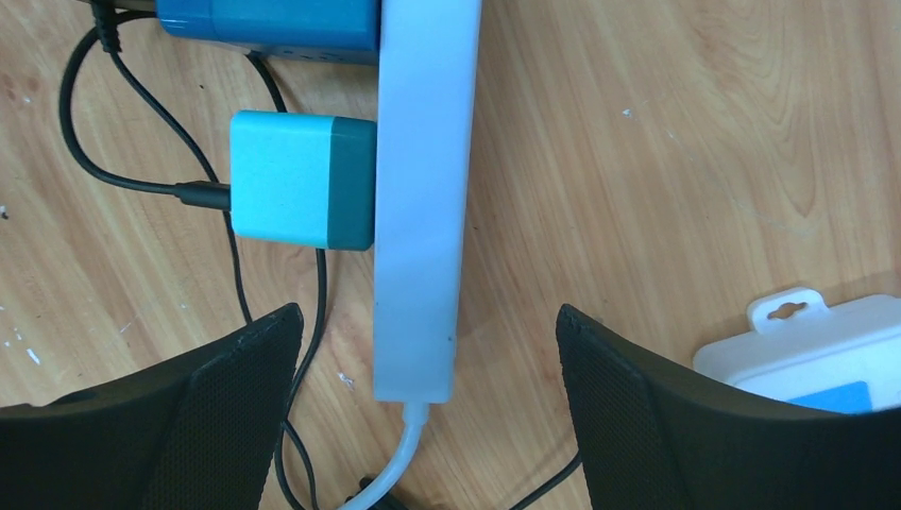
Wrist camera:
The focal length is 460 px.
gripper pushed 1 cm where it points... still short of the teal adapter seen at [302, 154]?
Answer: Yep.
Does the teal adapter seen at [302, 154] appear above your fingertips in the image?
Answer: Yep.
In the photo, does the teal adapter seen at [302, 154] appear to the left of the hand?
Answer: Yep.
